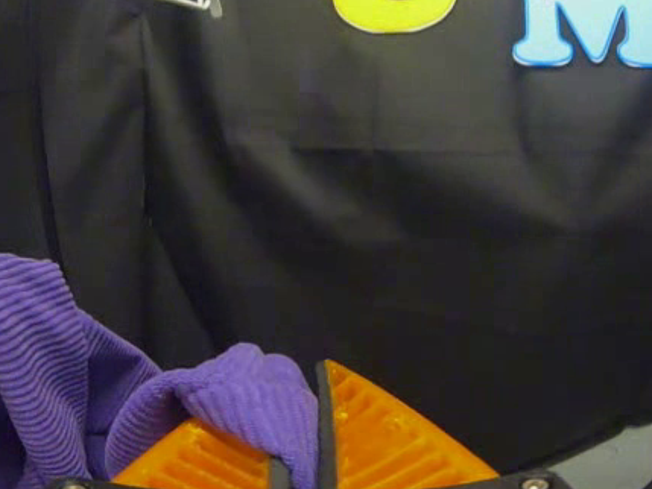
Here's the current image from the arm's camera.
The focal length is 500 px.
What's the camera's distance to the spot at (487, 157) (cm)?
89.2
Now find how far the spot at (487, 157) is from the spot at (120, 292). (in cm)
100.3
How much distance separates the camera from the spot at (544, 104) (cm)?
82.7
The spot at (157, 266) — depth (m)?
1.311
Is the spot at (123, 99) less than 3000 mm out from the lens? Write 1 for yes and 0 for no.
1
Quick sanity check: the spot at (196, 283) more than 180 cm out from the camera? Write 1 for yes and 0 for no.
0
